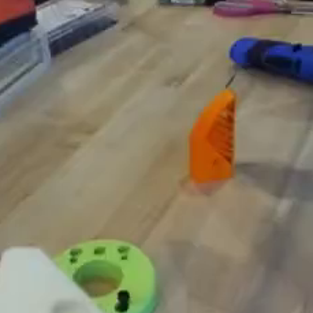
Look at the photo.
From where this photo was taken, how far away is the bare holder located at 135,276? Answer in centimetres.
I'd say 36.5 cm.
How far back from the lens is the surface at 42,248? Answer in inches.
That's 16.7 in.
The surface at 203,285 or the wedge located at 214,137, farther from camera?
The wedge located at 214,137.
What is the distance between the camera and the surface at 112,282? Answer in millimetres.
It's about 380 mm away.
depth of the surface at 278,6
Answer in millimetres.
Estimated at 879 mm.
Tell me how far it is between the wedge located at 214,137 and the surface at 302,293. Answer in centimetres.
It comes to 16.2 cm.
